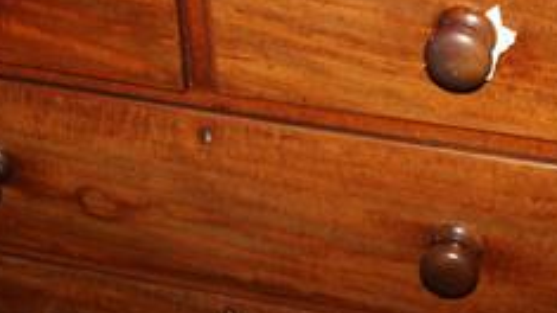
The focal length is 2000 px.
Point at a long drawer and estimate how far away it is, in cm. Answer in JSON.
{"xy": [264, 207], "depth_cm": 184.0}
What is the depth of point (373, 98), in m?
1.71
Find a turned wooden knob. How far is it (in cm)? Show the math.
Position in the image: (461, 50)
Edge pixels: (451, 91), (468, 8)
Span in the image = sqrt((468 - 451)^2 + (91 - 8)^2) = 85 px
True span: about 6.7 cm
Depth = focal length * true span / span in the image = 2000 * 6.7 / 85 = 157.6 cm
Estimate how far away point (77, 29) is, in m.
1.75
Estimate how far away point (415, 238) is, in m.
1.81
